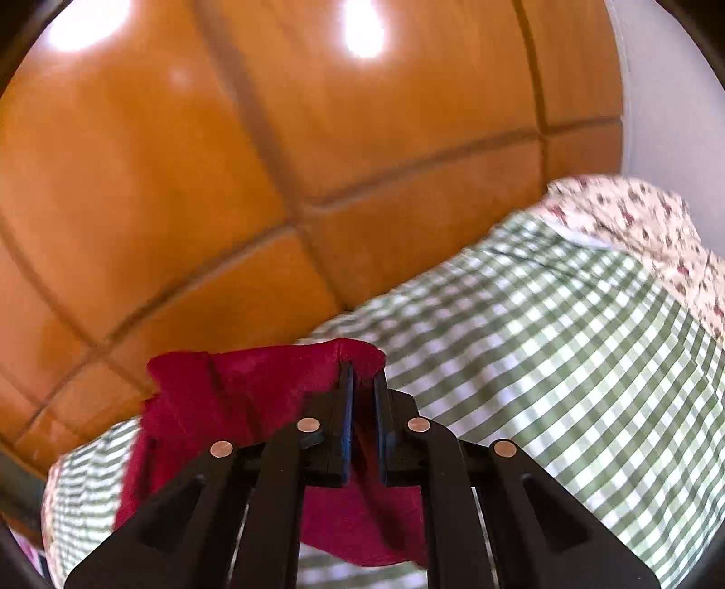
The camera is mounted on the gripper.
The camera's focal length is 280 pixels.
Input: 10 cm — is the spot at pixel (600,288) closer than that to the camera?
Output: No.
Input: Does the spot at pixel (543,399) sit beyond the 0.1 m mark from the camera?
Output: Yes.
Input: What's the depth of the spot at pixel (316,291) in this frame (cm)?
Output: 43.6 cm.
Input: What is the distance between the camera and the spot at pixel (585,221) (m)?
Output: 0.342 m.
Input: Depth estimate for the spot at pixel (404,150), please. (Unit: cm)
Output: 34.7 cm.
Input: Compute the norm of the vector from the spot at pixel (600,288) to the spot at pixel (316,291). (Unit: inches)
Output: 16.2 in.
